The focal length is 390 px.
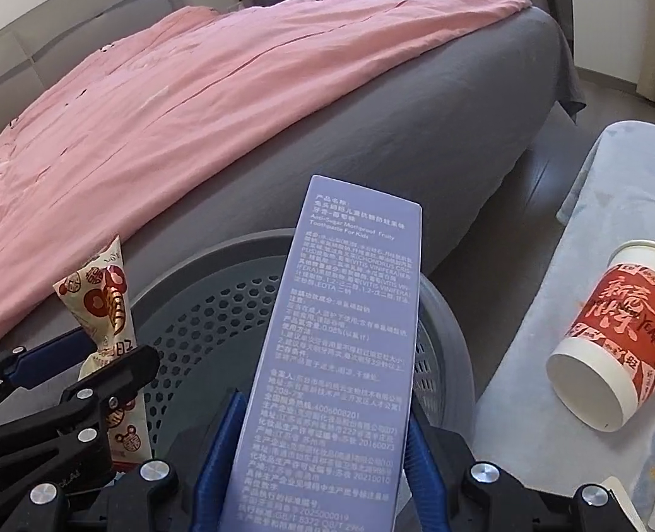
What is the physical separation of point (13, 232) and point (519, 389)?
1.663 ft

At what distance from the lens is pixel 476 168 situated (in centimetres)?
58.2

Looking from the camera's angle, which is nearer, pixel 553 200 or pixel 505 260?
pixel 505 260

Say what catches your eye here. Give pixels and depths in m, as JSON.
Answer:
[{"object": "tipped paper cup", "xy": [628, 333], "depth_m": 0.131}, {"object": "tall lilac toothpaste box", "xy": [344, 320], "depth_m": 0.113}, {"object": "wrapper", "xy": [105, 301], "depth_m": 0.169}]

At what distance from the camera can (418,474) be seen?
84 millimetres

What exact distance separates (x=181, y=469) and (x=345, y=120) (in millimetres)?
402

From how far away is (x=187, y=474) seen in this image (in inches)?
2.85

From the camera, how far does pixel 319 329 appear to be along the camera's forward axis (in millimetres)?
110

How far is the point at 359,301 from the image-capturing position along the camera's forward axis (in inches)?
4.64

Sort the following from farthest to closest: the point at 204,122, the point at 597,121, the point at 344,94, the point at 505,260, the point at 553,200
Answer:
the point at 597,121 → the point at 553,200 → the point at 505,260 → the point at 344,94 → the point at 204,122

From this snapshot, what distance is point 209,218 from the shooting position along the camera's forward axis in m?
0.339

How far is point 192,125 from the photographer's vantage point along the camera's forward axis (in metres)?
0.385

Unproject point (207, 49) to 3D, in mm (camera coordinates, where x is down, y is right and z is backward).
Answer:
(-350, -186, -529)

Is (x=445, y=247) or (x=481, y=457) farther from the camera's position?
(x=445, y=247)

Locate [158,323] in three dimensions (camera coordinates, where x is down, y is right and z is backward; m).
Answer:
(0.045, -0.139, -0.296)

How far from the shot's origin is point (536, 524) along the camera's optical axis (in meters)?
0.059

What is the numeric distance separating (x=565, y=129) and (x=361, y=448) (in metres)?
1.498

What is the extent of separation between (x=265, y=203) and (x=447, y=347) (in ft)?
0.742
